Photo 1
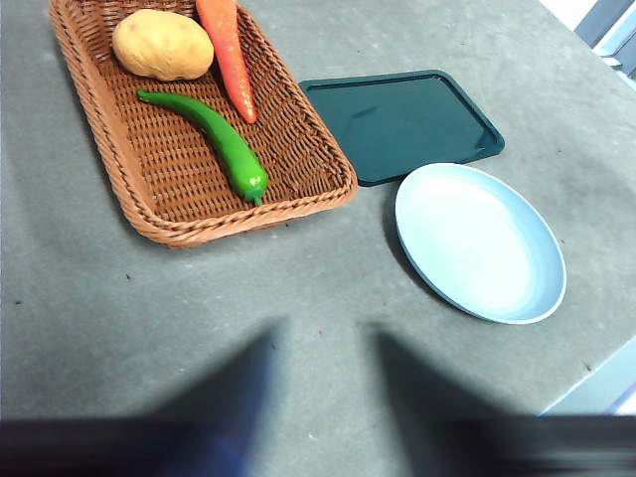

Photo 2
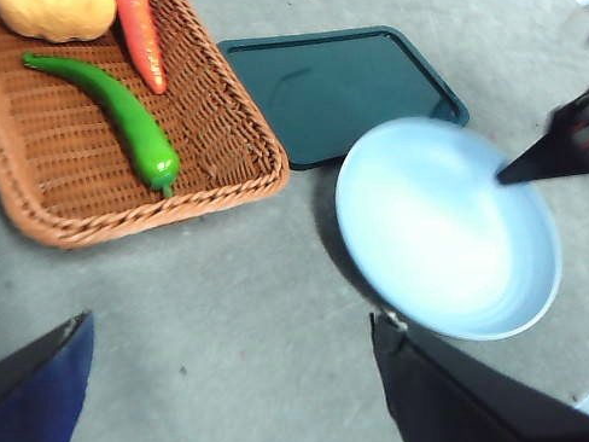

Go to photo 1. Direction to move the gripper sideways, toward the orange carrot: left.
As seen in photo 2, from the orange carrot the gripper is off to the right.
